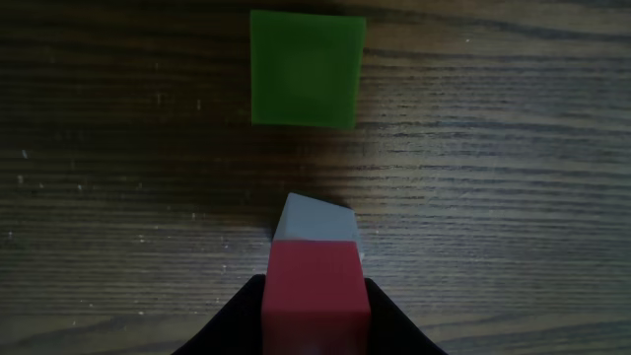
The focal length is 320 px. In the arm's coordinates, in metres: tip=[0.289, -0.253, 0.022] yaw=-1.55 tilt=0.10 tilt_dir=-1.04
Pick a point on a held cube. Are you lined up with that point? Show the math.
Held cube: pixel (315, 279)
Where the gripper would land: (307, 235)
Error right in the image ≈ 0.001 m
Error up in the image ≈ 0.015 m, ignoring height (the point only appears below the landing spot because of the viewpoint)
Image right, in the arm's axes = (cos(yaw), sin(yaw)) = (cos(-1.55), sin(-1.55)) = (0.021, -1.000)
Image up, in the arm's axes = (-sin(yaw), cos(yaw)) = (1.000, 0.021)
Move = error right × image right + error up × image up = 0.001 × (0.021, -1.000) + 0.015 × (1.000, 0.021) = (0.015, -0.001) m
Goal = tip + move = (0.289, -0.253) + (0.015, -0.001) = (0.304, -0.254) m
Length of the move = √(0.015² + (-0.001)²) = 0.015 m
Lined up (within 0.02 m)? 0.015 < 0.02, so yes
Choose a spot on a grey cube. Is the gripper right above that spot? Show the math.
Grey cube: pixel (317, 222)
Where the gripper would land: (307, 235)
Error right in the image ≈ 0.003 m
Error up in the image ≈ 0.013 m
Image right, in the arm's axes = (cos(yaw), sin(yaw)) = (cos(-1.55), sin(-1.55)) = (0.021, -1.000)
Image up, in the arm's axes = (-sin(yaw), cos(yaw)) = (1.000, 0.021)
Move = error right × image right + error up × image up = 0.003 × (0.021, -1.000) + 0.013 × (1.000, 0.021) = (0.013, -0.003) m
Goal = tip + move = (0.289, -0.253) + (0.013, -0.003) = (0.302, -0.256) m
Length of the move = √(0.013² + (-0.003)²) = 0.013 m
Lined up (within 0.02 m)? 0.013 < 0.02, so yes
